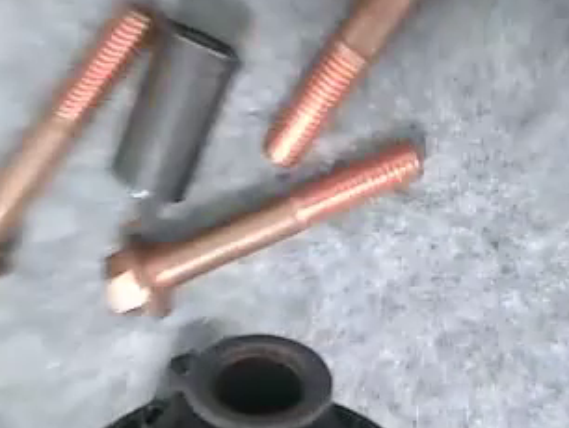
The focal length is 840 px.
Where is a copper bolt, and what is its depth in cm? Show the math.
Pixel: (144, 272)
Endpoints: (108, 299), (400, 143)
Span in the image = √((400 − 108)² + (299 − 143)²) = 331 px
True span ≈ 7.4 cm
Depth = focal length × true span / span in the image = 840 × 7.4 / 331 = 18.8 cm
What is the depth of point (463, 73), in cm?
18.1
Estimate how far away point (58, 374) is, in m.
0.214
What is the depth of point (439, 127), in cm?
18.5
